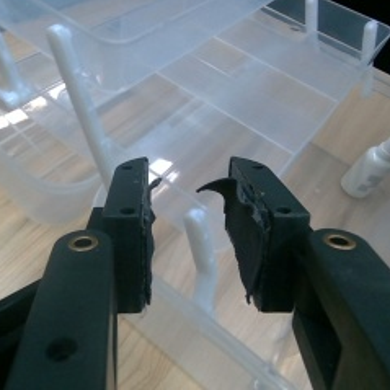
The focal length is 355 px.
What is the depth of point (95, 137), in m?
0.169
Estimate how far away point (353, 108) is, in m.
0.490
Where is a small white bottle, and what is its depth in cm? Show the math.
Position in the image: (374, 162)
Edges: (366, 150), (388, 172)
Apparent span = sqrt((388 - 366)**2 + (172 - 150)**2) = 31 px
Physical span ~ 2.9 cm
Depth = focal length * physical span / apparent span = 355 * 2.9 / 31 = 33.2 cm
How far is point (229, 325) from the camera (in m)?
0.279
